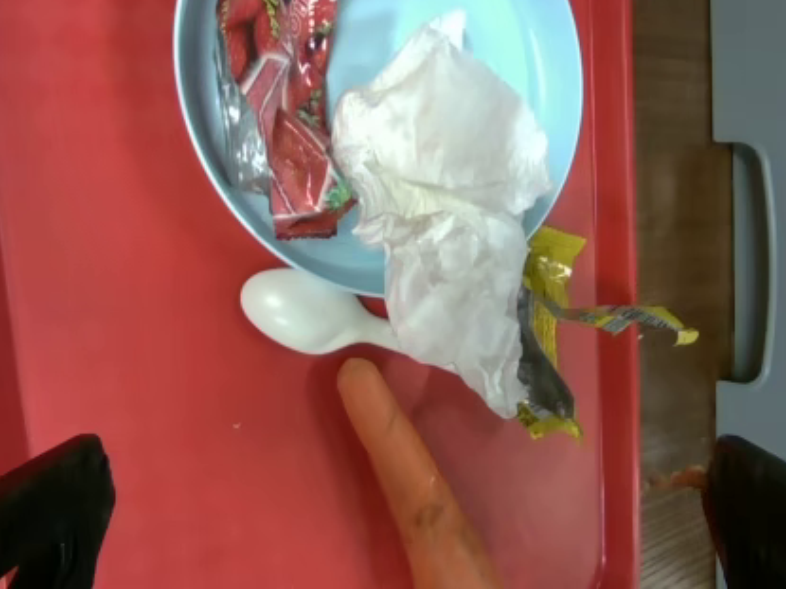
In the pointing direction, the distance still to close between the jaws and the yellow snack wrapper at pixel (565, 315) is 16 cm.
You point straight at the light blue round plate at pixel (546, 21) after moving 6 cm right and 4 cm up.
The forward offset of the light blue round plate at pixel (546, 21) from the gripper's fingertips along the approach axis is 24 cm.
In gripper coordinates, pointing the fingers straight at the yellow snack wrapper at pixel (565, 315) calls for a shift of 7 cm right and 7 cm down.
